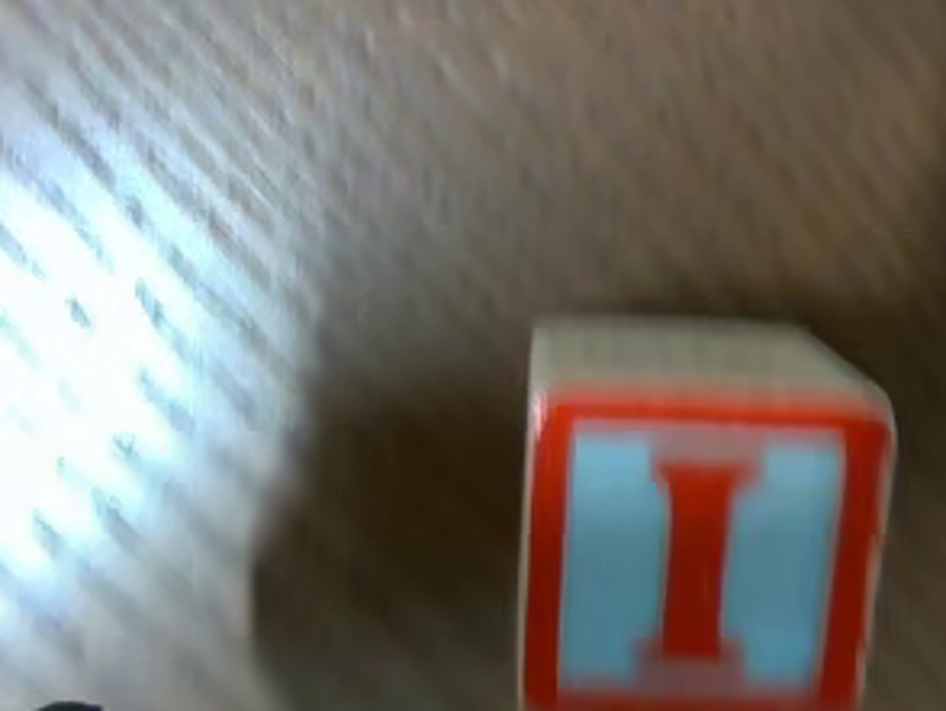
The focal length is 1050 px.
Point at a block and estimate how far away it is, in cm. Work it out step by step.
Pixel: (709, 429)
Edges: (524, 518), (881, 534)
Span in pixels = √((881 - 524)² + (534 - 518)²) = 357 px
True span ≈ 2.9 cm
Distance from the camera = focal length × true span / span in pixels = 1050 × 2.9 / 357 = 8.5 cm
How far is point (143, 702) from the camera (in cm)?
11.7
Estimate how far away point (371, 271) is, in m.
0.11
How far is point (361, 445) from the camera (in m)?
0.11
